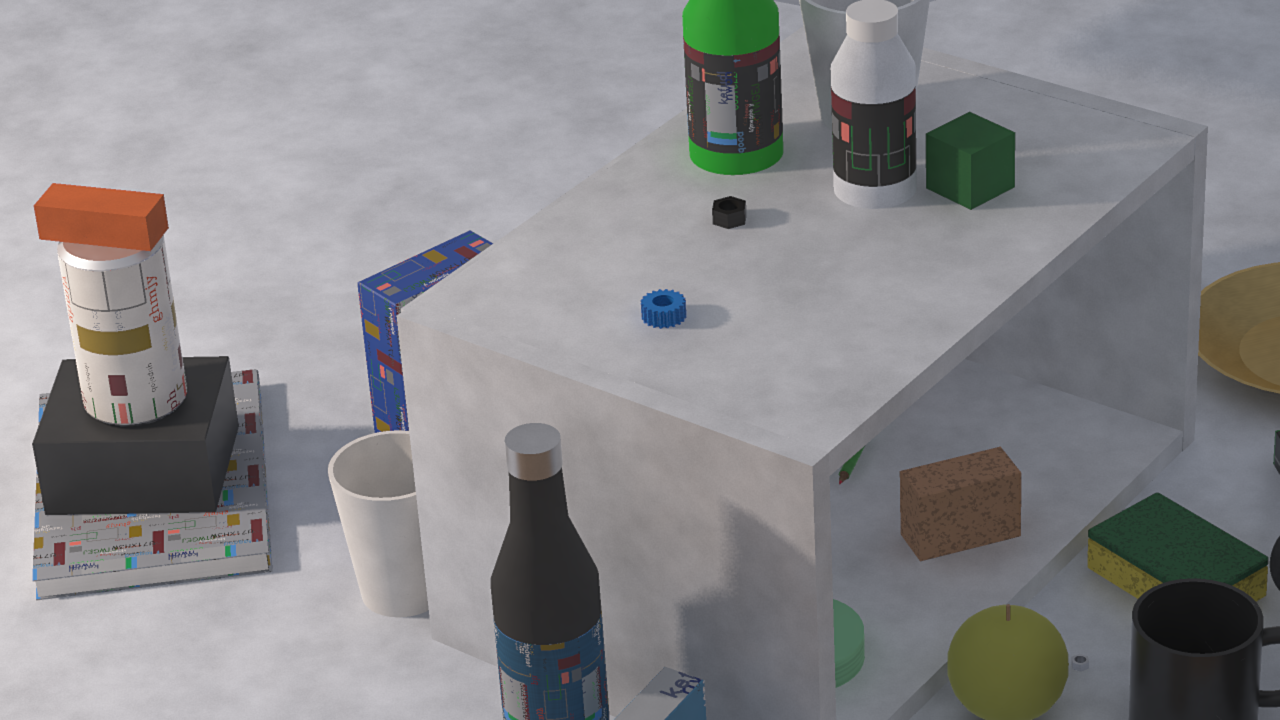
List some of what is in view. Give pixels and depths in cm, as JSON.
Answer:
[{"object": "nut", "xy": [729, 212], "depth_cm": 196.1}, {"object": "bottle", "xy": [873, 110], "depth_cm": 194.0}]

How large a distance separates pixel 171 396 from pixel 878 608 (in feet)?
1.539

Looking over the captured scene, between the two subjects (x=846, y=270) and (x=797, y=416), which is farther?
(x=846, y=270)

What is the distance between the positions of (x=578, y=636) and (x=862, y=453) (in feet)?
1.212

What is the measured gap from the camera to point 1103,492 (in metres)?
2.091

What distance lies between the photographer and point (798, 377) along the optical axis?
182.6 cm

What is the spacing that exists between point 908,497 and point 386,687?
1.103 ft

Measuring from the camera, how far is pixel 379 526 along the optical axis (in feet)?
6.559

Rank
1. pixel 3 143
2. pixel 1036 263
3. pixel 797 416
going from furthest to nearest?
pixel 3 143, pixel 1036 263, pixel 797 416

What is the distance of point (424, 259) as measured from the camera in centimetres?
207.8

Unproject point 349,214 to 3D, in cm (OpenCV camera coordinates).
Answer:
(-21.4, -10.7, 246.7)

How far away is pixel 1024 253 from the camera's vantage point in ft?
6.310

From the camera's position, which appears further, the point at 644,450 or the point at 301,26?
the point at 301,26

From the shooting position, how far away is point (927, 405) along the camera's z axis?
7.166 feet

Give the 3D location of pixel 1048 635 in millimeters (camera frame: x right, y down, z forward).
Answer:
(233, 157, 1903)

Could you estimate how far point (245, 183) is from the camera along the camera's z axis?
251.5 cm

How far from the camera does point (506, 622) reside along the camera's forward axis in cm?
182.9

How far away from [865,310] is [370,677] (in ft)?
1.245
